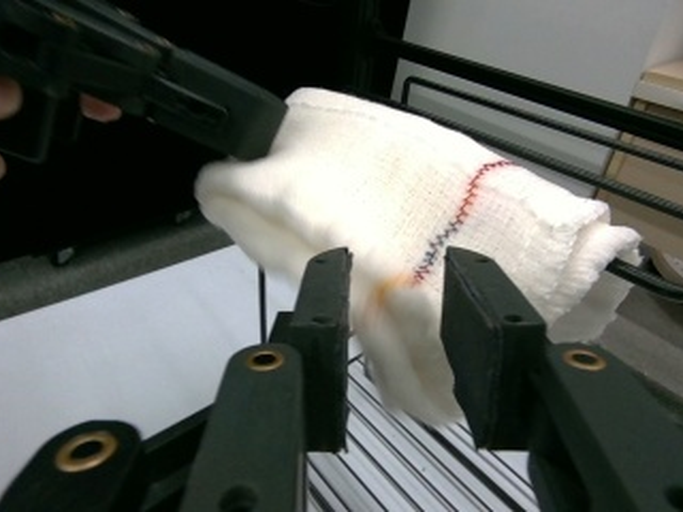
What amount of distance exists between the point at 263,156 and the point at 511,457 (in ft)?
1.04

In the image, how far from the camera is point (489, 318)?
0.07 m

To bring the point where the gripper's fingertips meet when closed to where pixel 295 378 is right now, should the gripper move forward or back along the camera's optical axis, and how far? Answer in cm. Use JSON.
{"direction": "back", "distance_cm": 4.7}

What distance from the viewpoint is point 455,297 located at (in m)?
0.09

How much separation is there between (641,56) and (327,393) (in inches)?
51.75

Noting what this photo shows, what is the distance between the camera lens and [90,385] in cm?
39.5

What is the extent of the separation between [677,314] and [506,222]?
174.7 centimetres

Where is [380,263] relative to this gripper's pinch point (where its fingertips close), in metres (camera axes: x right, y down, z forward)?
(-0.001, -0.004, 0.030)

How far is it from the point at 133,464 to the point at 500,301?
0.06 m

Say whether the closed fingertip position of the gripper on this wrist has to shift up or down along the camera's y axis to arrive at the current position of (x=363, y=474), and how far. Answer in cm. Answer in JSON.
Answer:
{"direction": "down", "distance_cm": 15.7}

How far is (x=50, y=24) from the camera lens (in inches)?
4.71

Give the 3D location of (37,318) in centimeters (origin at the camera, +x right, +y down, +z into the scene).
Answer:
(-28.9, 6.0, 45.0)

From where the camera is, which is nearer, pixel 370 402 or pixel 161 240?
pixel 370 402

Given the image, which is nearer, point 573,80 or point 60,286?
point 573,80

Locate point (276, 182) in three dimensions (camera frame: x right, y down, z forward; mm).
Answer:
(-23, -26, 166)

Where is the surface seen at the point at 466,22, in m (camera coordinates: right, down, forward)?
(0.378, -0.704, 1.378)

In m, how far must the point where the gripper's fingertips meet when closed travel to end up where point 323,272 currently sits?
0.03

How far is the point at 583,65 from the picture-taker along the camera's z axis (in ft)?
3.81

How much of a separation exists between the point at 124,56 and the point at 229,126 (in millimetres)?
37

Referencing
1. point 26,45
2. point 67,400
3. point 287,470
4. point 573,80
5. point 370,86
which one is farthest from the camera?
point 370,86

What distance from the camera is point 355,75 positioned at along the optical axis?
4.485 ft

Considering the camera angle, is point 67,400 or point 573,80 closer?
point 67,400

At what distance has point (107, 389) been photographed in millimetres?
394

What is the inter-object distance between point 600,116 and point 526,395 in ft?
3.33

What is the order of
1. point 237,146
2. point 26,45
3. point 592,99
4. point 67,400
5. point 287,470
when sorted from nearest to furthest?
point 287,470, point 26,45, point 237,146, point 67,400, point 592,99

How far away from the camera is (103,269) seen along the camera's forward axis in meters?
1.52

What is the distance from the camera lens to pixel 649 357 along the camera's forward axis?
132.1 cm
